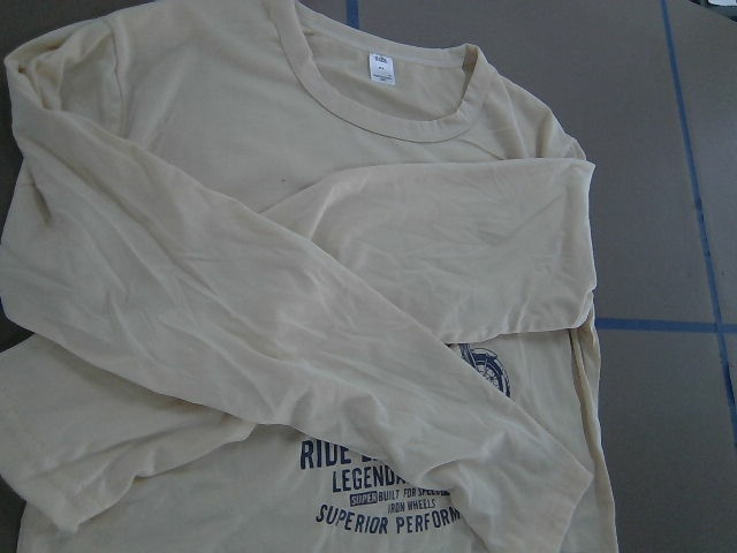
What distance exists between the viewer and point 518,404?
0.41m

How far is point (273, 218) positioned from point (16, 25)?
18.2 centimetres

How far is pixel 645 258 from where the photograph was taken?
50.9 cm

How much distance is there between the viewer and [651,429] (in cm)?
46.5

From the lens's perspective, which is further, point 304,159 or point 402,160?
point 402,160

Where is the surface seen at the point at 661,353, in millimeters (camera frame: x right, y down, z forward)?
(269, 68, 491)

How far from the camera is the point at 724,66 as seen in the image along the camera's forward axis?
65.3cm

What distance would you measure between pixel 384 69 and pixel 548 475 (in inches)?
13.10

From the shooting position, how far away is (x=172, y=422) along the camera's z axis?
0.957 feet

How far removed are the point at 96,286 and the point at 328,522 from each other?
0.633 feet

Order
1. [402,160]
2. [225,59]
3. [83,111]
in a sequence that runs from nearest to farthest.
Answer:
[83,111]
[225,59]
[402,160]

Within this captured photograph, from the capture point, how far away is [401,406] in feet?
1.15

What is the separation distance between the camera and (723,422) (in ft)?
1.67

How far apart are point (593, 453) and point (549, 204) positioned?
8.03 inches

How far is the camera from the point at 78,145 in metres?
0.30

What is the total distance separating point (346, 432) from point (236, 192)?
16.7cm

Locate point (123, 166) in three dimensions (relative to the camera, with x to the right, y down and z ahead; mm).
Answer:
(-144, -66, 315)

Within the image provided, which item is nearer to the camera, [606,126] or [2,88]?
[2,88]

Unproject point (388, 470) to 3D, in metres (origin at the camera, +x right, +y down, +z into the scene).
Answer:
(0.013, 0.125, 0.351)

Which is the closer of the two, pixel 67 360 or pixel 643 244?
pixel 67 360

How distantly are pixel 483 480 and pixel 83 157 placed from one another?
32.7 cm

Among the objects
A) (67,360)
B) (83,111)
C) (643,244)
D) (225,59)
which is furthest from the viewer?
(643,244)

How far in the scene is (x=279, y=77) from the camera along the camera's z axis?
37.5 cm
